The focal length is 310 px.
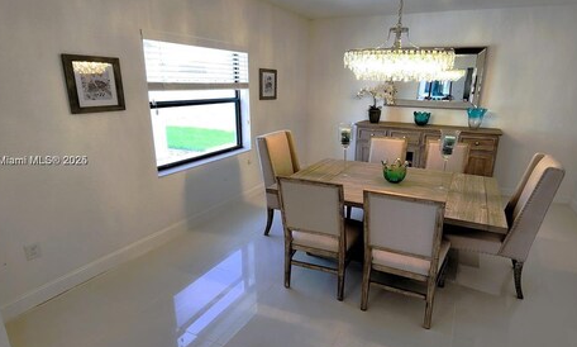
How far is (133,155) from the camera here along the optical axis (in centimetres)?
268

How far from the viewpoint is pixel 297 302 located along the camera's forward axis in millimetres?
2168

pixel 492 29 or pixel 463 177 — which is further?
pixel 492 29

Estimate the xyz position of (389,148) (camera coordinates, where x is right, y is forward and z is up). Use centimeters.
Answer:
(108, 316, 26)

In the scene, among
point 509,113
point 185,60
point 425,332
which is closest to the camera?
point 425,332

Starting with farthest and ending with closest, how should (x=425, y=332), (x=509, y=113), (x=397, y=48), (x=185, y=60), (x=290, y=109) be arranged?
(x=290, y=109) → (x=509, y=113) → (x=185, y=60) → (x=397, y=48) → (x=425, y=332)

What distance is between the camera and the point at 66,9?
6.91ft

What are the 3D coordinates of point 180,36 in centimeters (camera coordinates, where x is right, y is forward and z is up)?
(-90, 281, 119)

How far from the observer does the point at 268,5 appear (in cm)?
375

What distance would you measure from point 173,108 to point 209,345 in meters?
2.09

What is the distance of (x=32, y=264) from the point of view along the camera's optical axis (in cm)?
224

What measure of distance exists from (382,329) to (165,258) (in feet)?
5.95

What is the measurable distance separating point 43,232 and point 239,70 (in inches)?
89.4

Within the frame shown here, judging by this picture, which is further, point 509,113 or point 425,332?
point 509,113

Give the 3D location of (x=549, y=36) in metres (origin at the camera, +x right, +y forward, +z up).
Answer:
(3.05, 3.18, 1.60)

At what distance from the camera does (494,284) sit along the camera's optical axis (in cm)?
220

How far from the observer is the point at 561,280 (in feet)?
7.14

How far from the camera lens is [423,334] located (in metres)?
1.81

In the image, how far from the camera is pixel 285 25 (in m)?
4.09

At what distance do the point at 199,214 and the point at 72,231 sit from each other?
3.71 ft

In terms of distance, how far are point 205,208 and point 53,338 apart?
1624mm

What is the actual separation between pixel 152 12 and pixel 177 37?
0.26 metres
